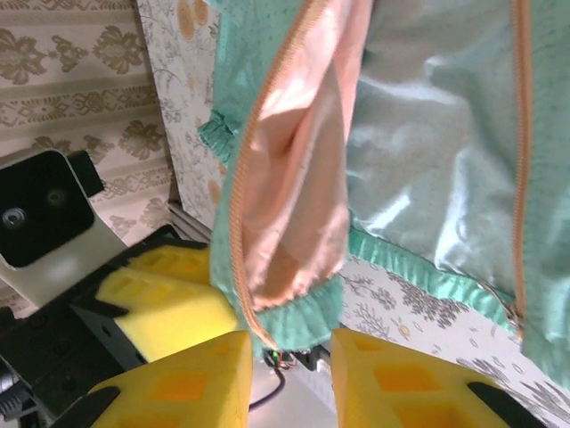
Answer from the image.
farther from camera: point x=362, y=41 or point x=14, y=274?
point x=362, y=41
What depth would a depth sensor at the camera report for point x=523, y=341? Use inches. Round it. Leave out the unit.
7
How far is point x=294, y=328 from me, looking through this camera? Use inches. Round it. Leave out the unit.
5
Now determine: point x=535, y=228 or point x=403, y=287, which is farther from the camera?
point x=403, y=287
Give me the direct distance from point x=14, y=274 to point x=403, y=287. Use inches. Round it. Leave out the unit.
9
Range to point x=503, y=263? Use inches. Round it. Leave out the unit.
7
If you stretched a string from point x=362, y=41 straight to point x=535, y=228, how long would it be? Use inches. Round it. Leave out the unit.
5
